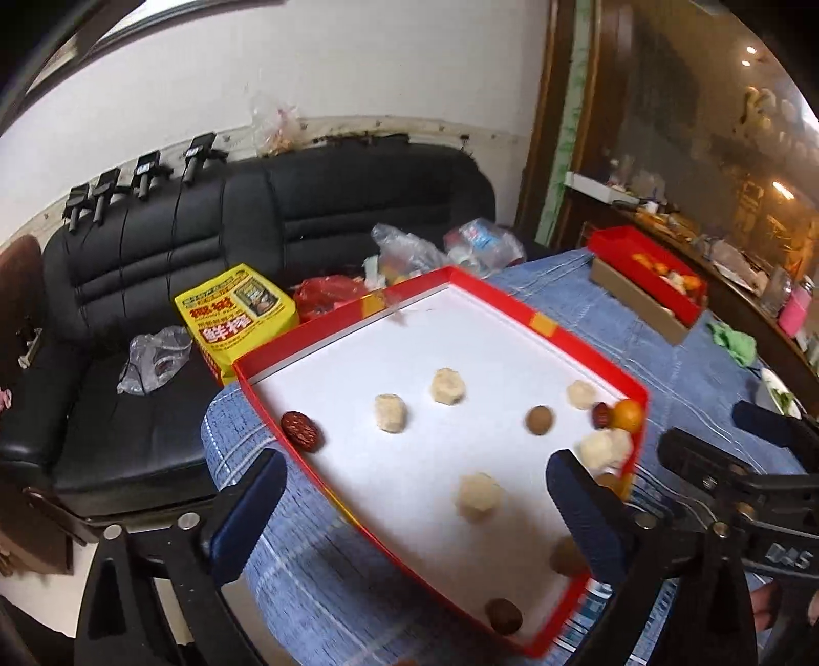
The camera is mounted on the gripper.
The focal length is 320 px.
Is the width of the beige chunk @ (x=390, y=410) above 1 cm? yes
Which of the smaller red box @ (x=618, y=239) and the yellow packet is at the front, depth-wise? the smaller red box
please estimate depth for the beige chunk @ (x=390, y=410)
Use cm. 20.2 cm
